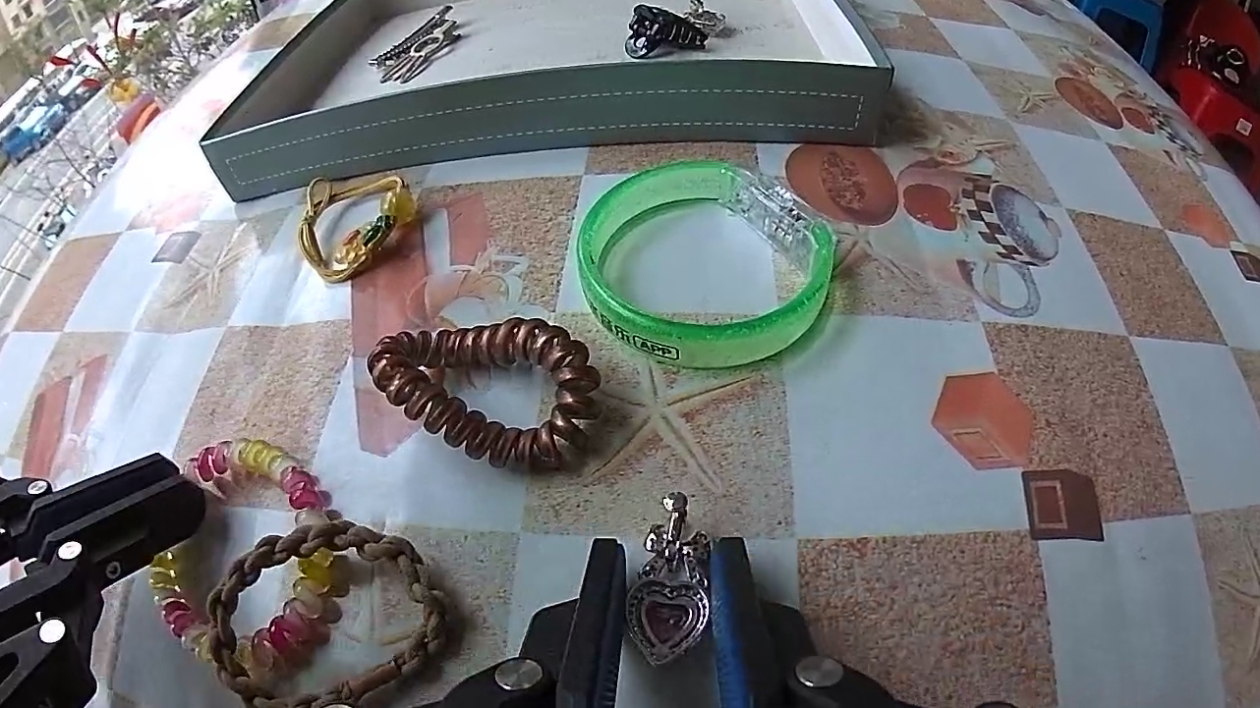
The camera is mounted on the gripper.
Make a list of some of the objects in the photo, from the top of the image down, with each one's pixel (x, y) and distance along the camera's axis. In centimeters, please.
- black hair clip: [653, 28]; 23.6 cm
- green plastic bracelet: [769, 207]; 17.4 cm
- gold bracelet: [399, 208]; 18.8 cm
- brown spiral hair tie: [407, 367]; 13.5 cm

